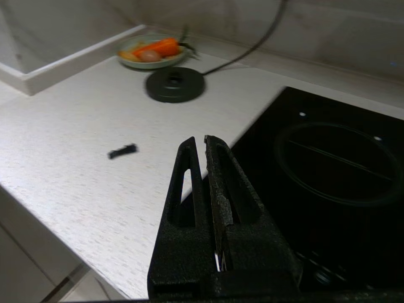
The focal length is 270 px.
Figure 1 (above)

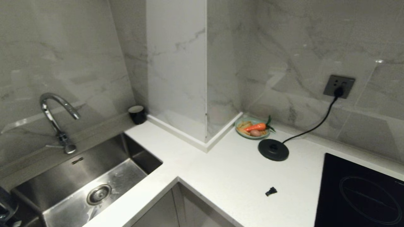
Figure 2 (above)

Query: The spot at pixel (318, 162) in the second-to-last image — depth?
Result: 45.4 cm
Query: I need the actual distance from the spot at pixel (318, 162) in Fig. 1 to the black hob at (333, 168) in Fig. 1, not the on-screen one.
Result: 2.3 cm
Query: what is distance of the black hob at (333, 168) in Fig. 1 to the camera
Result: 44.7 cm
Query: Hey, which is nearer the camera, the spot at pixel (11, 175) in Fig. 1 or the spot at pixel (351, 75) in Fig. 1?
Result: the spot at pixel (11, 175) in Fig. 1
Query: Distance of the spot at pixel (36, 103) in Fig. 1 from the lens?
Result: 57.4 cm
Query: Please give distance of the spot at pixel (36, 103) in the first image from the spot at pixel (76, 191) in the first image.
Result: 29.7 cm
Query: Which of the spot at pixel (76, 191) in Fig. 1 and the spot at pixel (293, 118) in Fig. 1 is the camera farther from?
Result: the spot at pixel (293, 118) in Fig. 1
